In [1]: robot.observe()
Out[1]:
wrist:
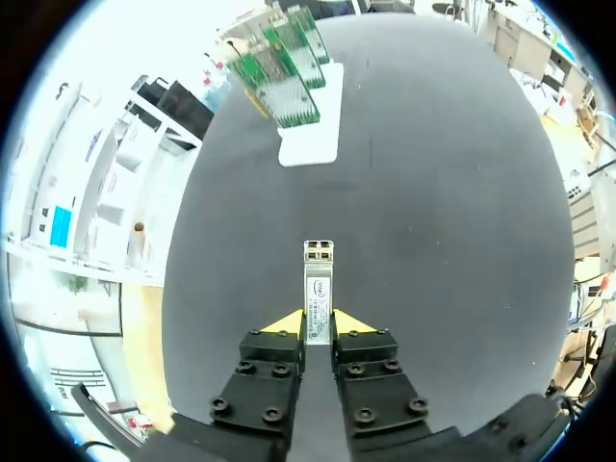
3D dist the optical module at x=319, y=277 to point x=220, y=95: 1.967 m
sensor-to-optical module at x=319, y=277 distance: 0.108 m
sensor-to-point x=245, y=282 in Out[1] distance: 0.239 m
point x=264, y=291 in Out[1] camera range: 0.228 m
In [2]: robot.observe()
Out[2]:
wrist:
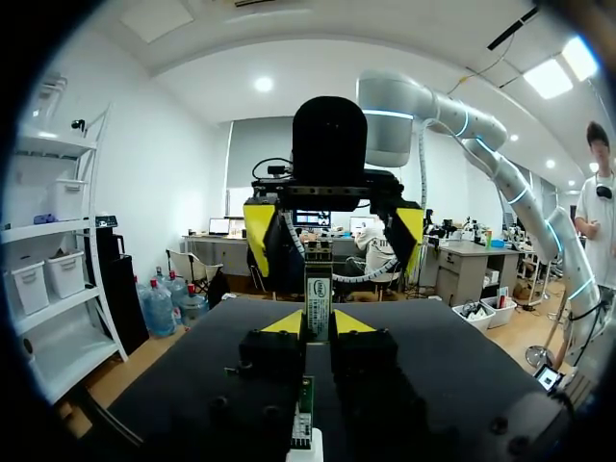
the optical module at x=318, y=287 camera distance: 0.113 m
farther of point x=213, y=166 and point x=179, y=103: point x=213, y=166
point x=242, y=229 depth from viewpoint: 2.577 m
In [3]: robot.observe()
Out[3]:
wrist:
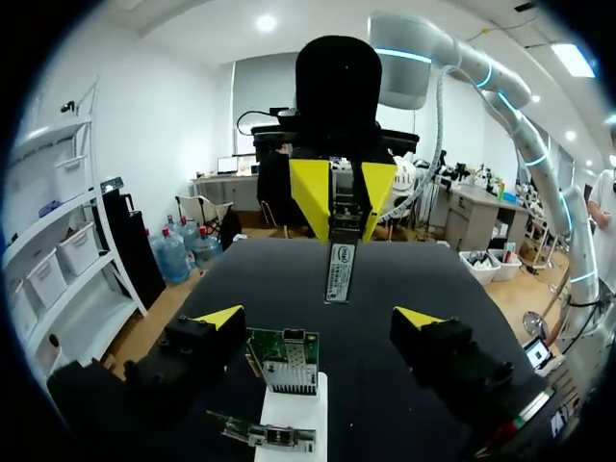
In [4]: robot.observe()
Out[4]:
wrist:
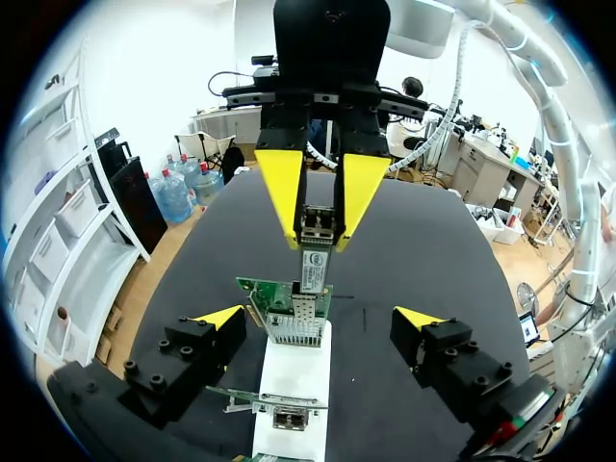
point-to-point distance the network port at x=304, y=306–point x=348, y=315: 0.145 m
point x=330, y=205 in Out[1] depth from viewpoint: 0.227 m
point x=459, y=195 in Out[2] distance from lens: 2.749 m
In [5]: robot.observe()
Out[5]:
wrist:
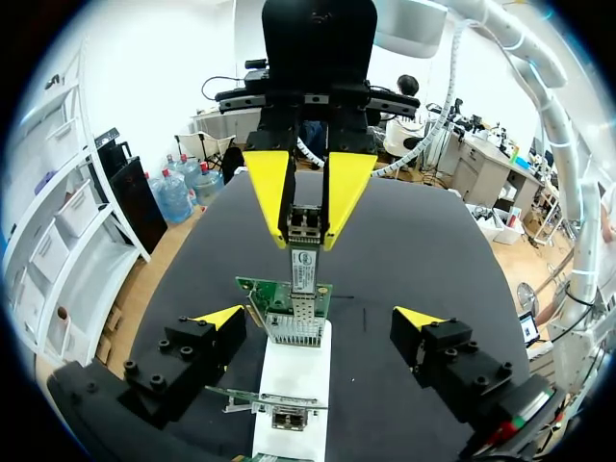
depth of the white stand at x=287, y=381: 0.190 m
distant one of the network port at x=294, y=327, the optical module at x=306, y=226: the network port
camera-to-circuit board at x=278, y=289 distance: 0.135 m
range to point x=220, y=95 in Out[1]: 1.333 m
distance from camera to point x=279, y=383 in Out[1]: 0.062 m
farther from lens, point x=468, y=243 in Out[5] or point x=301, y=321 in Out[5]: point x=468, y=243 in Out[5]
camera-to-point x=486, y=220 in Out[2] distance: 2.343 m
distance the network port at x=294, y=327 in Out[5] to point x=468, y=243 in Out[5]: 0.419 m
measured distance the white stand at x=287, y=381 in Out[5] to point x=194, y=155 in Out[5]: 2.161 m
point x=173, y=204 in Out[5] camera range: 1.377 m
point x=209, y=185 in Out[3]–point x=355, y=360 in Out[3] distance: 3.109 m
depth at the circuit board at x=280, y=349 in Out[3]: 0.144 m
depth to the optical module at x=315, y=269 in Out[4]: 0.111 m
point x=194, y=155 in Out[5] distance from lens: 1.683 m
